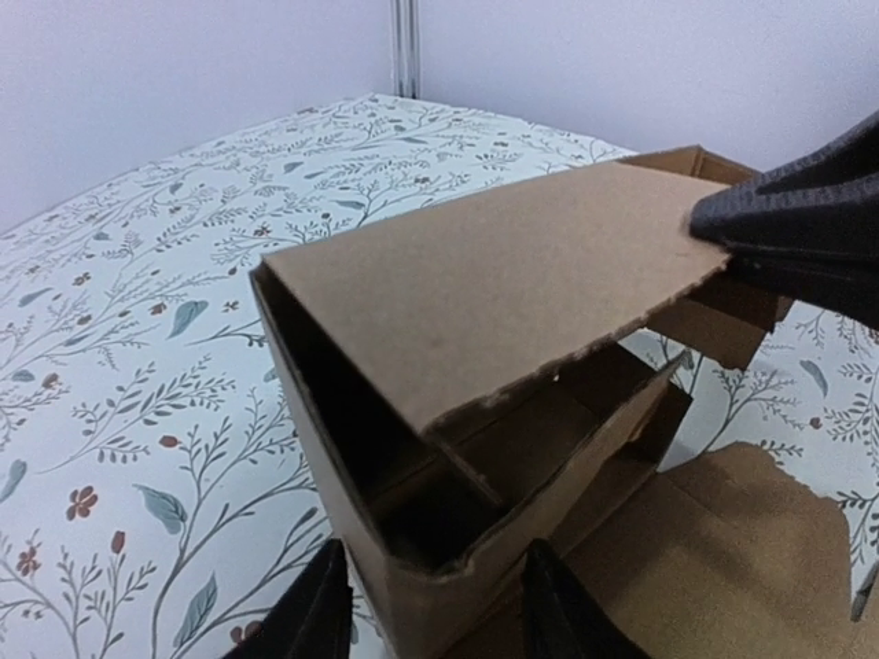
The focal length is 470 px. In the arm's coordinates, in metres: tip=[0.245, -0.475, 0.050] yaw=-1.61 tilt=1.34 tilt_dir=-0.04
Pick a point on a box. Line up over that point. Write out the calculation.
Box: at (464, 394)
Spot straight below the gripper: (437, 564)
Offset right in the image ≈ 0.003 m
Offset up in the image ≈ -0.005 m, ignoring height (the point only appears above the landing spot because of the viewpoint)
Image right, in the arm's axes = (cos(yaw), sin(yaw)) = (cos(-1.61), sin(-1.61)) = (-0.039, -0.999)
Image up, in the arm's axes = (-sin(yaw), cos(yaw)) = (0.999, -0.039)
Move = offset right × image right + offset up × image up = 0.003 × (-0.039, -0.999) + (-0.005) × (0.999, -0.039) = (-0.005, -0.003) m
Goal = tip + move = (0.245, -0.475) + (-0.005, -0.003) = (0.240, -0.478) m
Distance to move = √((-0.005)² + (-0.003)²) = 0.006 m
Lined up before moving (within 0.02 m)? 0.006 < 0.02, so yes
